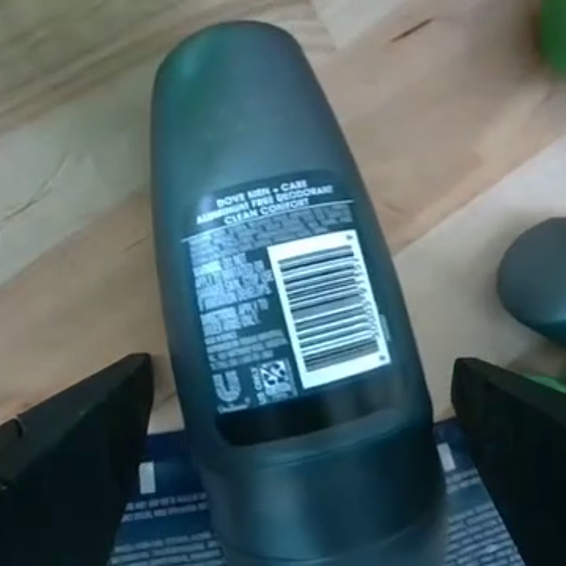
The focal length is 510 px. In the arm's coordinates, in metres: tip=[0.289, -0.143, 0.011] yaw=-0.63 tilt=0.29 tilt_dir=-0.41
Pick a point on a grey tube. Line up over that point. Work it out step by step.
Grey tube: at (291, 299)
Going straight down, the gripper lands at: (304, 376)
Gap right in the image ≈ -0.012 m
Gap up in the image ≈ 0.026 m
Image right, in the arm's axes = (cos(yaw), sin(yaw)) = (cos(-0.63), sin(-0.63)) = (0.808, -0.589)
Image up, in the arm's axes = (-sin(yaw), cos(yaw)) = (0.589, 0.808)
Move = gap right * image right + gap up * image up = -0.012 * (0.808, -0.589) + 0.026 * (0.589, 0.808) = (0.006, 0.028) m
New position = tip + move = (0.289, -0.143) + (0.006, 0.028) = (0.295, -0.115) m
Distance to move = sqrt(0.006^2 + 0.028^2) = 0.029 m
Lined up before moving (within 0.02 m)? 0.029 >= 0.02, so no
